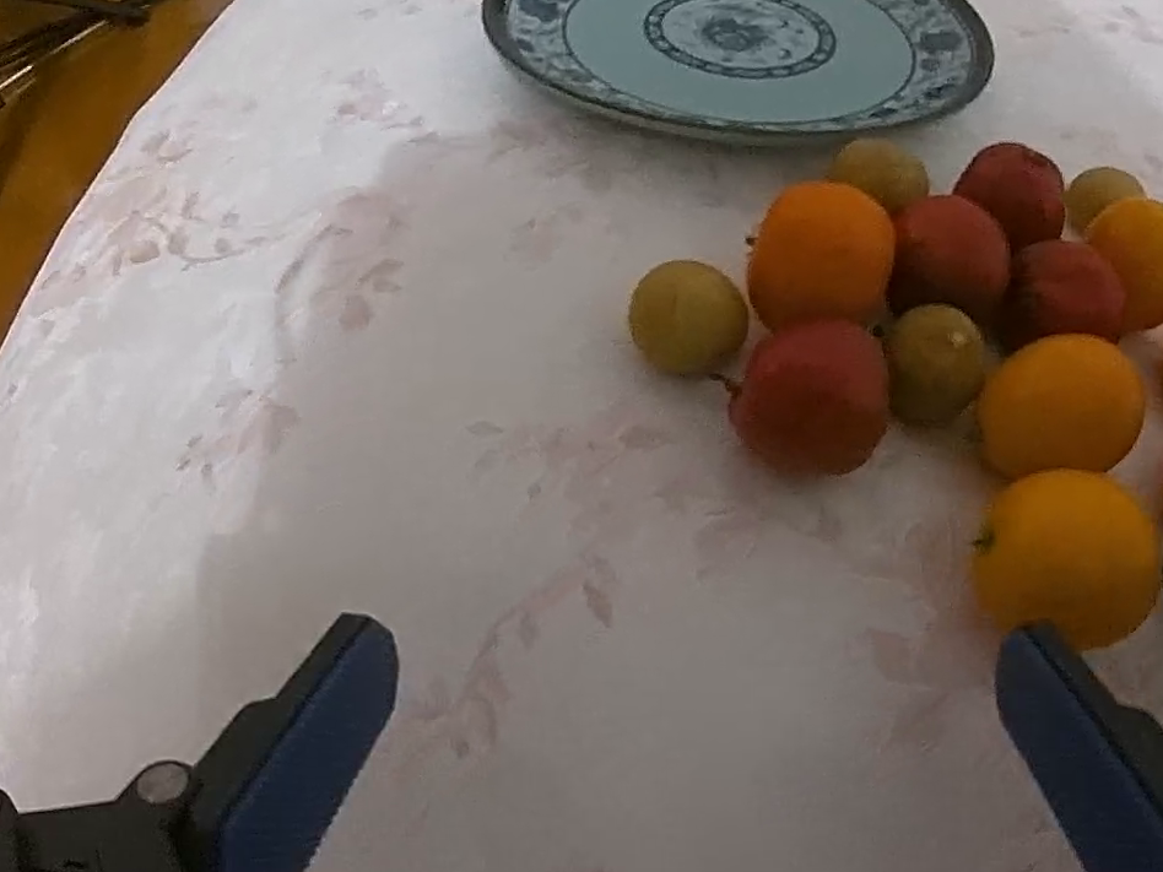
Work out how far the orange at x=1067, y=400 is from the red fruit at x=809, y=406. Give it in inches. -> 2.1 inches
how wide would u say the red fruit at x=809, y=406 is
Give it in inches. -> 1.1 inches
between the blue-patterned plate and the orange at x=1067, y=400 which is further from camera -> The blue-patterned plate
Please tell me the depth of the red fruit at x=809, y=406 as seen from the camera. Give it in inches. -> 5.3 inches
